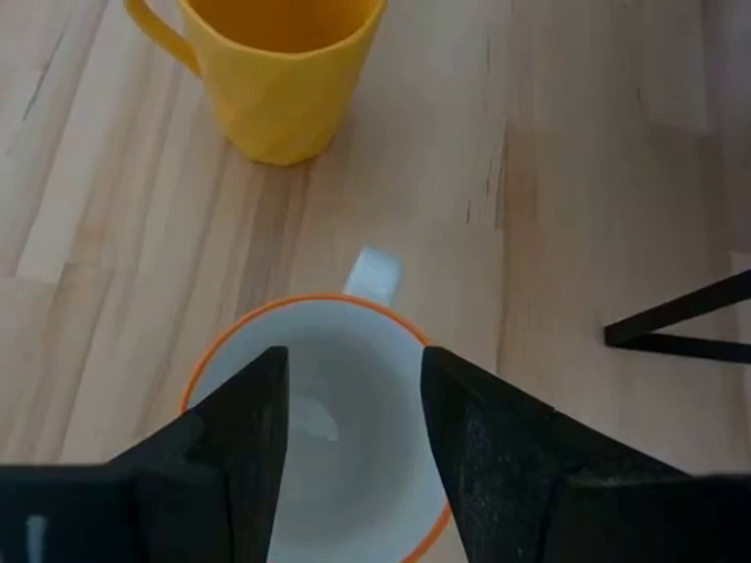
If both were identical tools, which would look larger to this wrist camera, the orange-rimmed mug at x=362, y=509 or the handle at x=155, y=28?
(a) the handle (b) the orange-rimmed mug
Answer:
b
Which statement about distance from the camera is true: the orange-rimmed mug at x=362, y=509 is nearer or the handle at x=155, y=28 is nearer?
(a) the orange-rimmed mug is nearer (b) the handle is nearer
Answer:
a
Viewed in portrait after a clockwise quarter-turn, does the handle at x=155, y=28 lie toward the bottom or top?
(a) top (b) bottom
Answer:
a
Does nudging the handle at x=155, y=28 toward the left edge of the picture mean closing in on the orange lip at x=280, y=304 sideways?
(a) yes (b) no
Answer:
b
